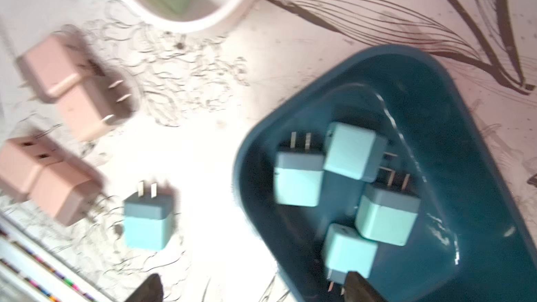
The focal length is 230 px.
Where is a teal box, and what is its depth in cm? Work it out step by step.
Location: (386, 216)
Opposite edges: (379, 241), (393, 190)
Apparent span = sqrt((393 - 379)^2 + (241 - 190)^2) = 53 px
Actual span ≈ 4.5 cm
Distance = focal length * actual span / apparent span = 230 * 4.5 / 53 = 19.5 cm
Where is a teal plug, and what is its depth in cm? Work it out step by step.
Location: (299, 165)
Opposite edges: (274, 167), (323, 171)
Apparent span = sqrt((323 - 274)^2 + (171 - 167)^2) = 49 px
Actual span ≈ 4.2 cm
Distance = focal length * actual span / apparent span = 230 * 4.2 / 49 = 19.7 cm
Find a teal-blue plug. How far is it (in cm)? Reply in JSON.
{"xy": [347, 251], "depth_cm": 21.5}
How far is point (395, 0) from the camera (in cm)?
20.1
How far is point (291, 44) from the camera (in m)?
0.210
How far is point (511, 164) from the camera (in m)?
0.222
